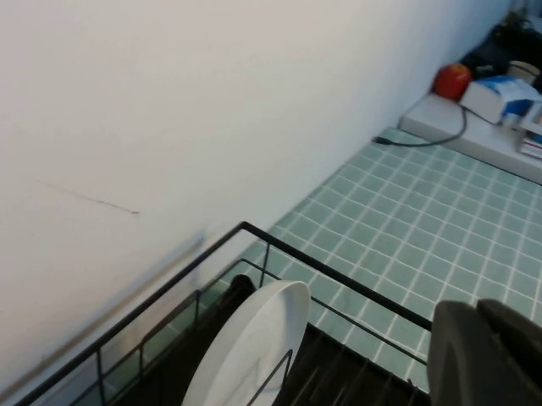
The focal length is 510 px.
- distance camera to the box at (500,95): 113.3 centimeters.
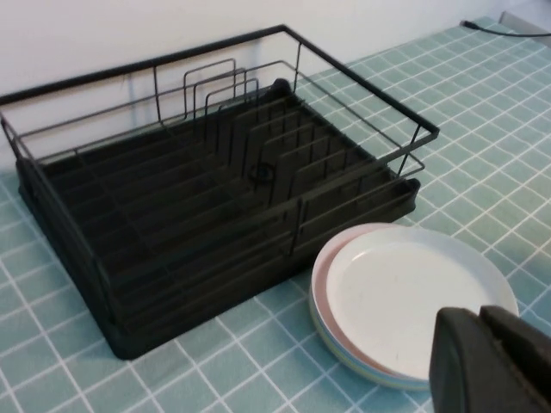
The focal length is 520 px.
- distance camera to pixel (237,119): 76.6 centimeters.
